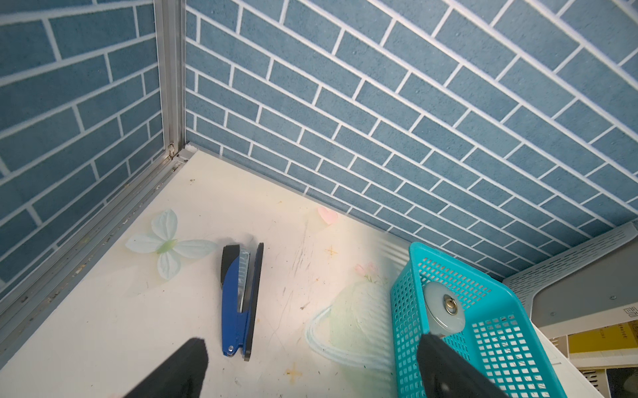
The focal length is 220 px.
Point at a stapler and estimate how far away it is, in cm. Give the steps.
Position in the image: (238, 297)
Edge pixels: (222, 298), (257, 302)
Apparent span = sqrt((257 - 222)**2 + (302 - 298)**2) = 35 px
Real span ~ 4.8 cm
Distance from the camera = focal length * real span / apparent span = 220 * 4.8 / 35 = 30.2 cm
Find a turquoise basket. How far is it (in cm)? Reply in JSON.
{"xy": [497, 343], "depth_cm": 41.2}
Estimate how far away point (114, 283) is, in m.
0.288
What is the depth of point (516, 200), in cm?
48.4
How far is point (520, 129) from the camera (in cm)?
39.2
